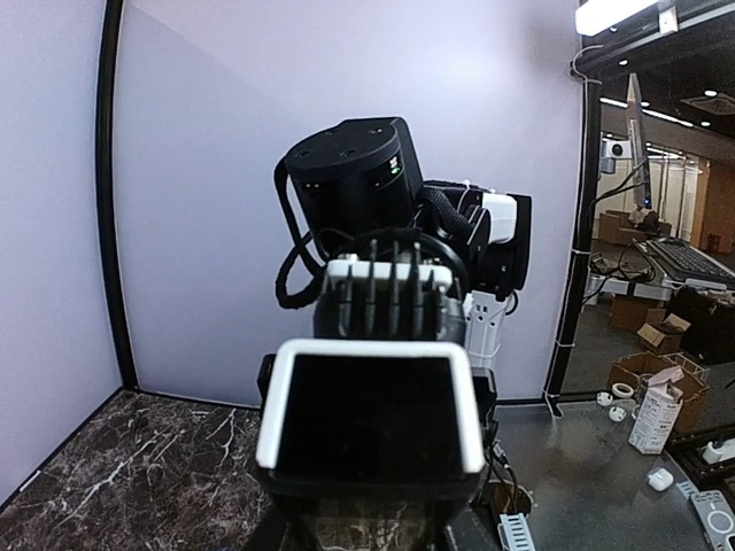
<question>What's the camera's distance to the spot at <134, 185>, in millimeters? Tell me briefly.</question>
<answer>Approximately 749 mm.</answer>
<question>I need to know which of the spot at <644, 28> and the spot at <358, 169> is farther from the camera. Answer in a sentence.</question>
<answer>That's the spot at <644, 28>.</answer>
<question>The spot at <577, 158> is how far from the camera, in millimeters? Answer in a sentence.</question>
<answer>The camera is 675 mm from the spot at <577, 158>.</answer>
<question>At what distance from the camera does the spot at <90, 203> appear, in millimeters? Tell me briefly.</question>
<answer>715 mm or so.</answer>
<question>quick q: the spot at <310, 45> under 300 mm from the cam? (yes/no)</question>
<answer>no</answer>
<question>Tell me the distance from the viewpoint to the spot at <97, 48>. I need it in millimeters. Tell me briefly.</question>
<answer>Estimated at 630 mm.</answer>
